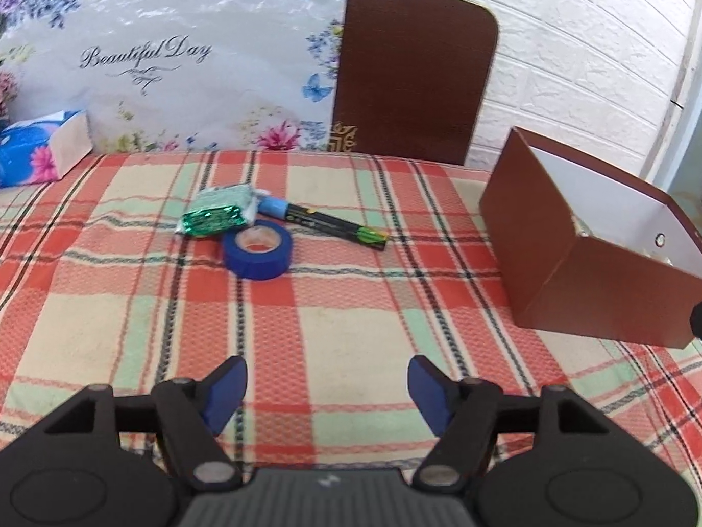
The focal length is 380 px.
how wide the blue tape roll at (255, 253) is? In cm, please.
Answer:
Approximately 5.6 cm
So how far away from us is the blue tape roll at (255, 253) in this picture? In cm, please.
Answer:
Approximately 29.6 cm
